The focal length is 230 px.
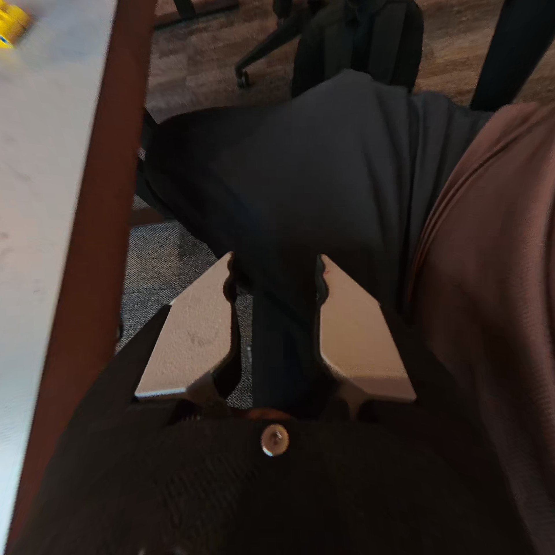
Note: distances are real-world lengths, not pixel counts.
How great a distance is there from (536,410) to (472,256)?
0.246 ft

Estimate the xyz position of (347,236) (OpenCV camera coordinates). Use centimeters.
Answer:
(5.2, -3.1, 17.5)

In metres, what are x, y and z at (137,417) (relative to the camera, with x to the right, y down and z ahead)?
(-0.034, 0.034, 0.057)

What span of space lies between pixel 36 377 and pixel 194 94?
4.473 ft

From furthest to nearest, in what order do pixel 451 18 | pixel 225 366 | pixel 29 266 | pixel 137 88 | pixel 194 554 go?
pixel 451 18 → pixel 137 88 → pixel 29 266 → pixel 225 366 → pixel 194 554

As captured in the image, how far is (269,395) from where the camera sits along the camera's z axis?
0.169 m

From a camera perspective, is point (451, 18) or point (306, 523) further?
point (451, 18)

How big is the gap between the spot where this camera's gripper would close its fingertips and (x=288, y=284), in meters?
0.032

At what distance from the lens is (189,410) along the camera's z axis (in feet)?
0.211

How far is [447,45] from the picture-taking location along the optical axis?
0.946 metres

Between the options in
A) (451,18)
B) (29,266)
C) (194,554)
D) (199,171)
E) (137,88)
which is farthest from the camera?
(451,18)

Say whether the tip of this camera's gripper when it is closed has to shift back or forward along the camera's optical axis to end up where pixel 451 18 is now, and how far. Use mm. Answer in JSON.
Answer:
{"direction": "forward", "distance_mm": 828}

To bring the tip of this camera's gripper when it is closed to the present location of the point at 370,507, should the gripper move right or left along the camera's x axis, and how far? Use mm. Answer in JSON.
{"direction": "right", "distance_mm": 17}

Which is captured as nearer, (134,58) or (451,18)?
(134,58)

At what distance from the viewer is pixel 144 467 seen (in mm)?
46

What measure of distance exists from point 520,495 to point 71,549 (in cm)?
14.1

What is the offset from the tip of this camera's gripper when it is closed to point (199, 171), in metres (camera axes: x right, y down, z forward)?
(-0.066, -0.076, 0.048)

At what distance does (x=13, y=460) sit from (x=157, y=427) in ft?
0.222

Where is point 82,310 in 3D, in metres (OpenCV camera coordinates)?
(-0.083, 0.014, 0.099)

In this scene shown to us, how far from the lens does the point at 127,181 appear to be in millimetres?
136

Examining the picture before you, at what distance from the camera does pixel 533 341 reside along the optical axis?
93 millimetres

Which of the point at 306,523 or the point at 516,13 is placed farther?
the point at 516,13

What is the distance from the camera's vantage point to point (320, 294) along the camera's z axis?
0.342 ft

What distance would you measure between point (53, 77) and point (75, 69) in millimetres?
15

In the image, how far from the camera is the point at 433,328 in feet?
0.454

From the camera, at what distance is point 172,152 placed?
20.6 cm

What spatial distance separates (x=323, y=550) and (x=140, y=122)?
8.29 inches
